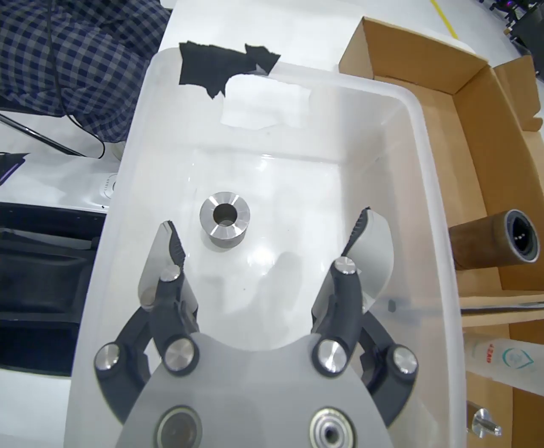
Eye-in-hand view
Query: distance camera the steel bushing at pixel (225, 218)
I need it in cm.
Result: 16.5
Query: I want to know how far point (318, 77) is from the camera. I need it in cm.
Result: 14.3
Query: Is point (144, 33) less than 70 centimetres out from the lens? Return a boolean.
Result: True
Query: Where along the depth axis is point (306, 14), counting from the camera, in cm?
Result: 31.8
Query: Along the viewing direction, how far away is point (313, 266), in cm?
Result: 20.4
